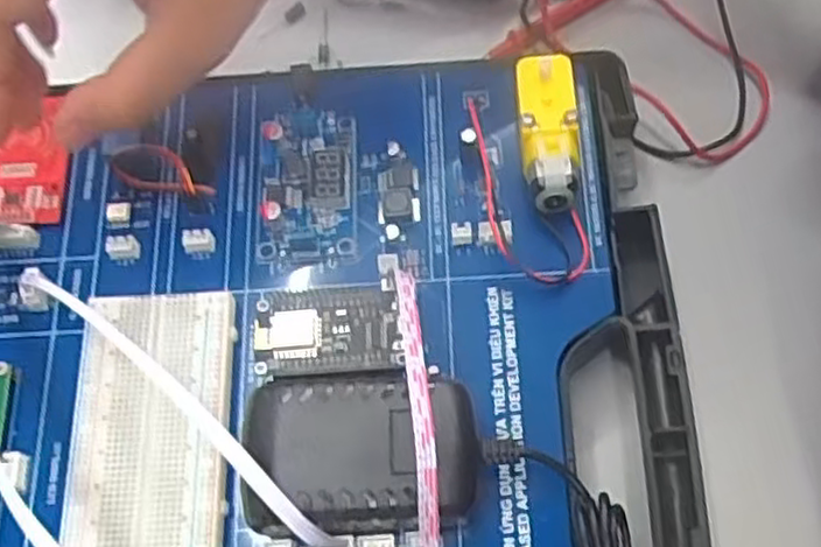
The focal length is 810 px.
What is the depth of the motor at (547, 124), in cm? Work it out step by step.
Opposite edges: (543, 53), (556, 213)
True span ≈ 6.5 cm
Span in pixels = √((556 - 543)² + (213 - 53)²) = 161 px
Depth = focal length × true span / span in pixels = 810 × 6.5 / 161 = 32.7 cm
